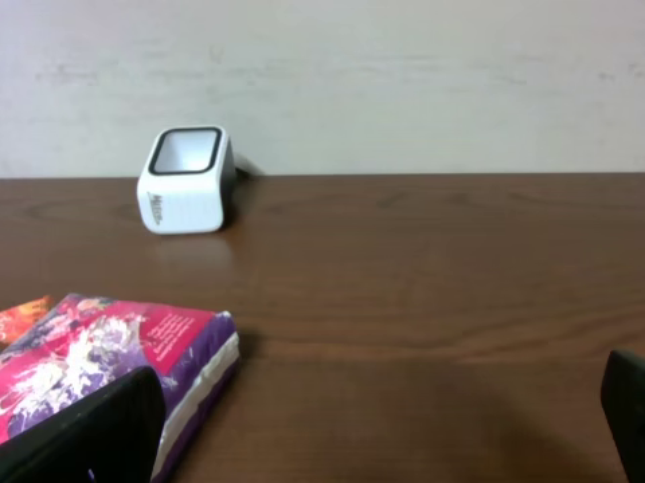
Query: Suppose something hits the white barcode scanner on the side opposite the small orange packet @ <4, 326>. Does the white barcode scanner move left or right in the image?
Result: Left.
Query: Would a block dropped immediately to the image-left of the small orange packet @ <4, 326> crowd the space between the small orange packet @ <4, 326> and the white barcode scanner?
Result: No.
